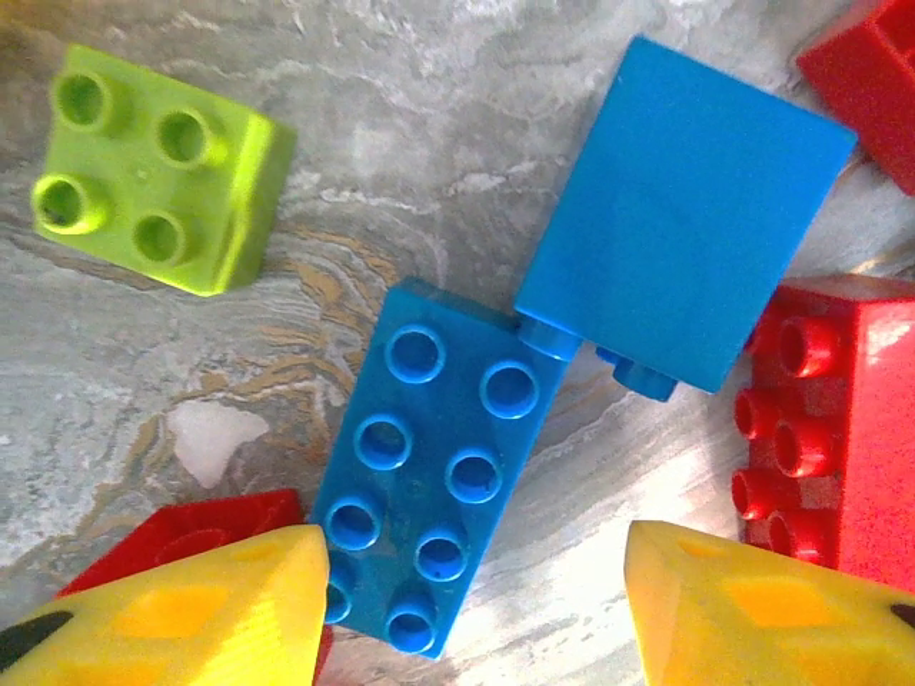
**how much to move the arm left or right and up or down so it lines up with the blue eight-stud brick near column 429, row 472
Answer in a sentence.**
The gripper is lined up with the blue eight-stud brick near column 429, row 472 once it moves 0.7cm to the left and 1.1cm up.

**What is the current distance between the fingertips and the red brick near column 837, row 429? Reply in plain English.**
Straight-line range from the fingertips to the red brick near column 837, row 429: 5.9cm.

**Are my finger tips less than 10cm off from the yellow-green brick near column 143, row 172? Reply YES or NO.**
YES

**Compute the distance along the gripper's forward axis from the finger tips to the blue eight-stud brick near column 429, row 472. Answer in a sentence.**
Depth-wise, along the approach, the blue eight-stud brick near column 429, row 472 lies in front of the fingers by 0.8cm.

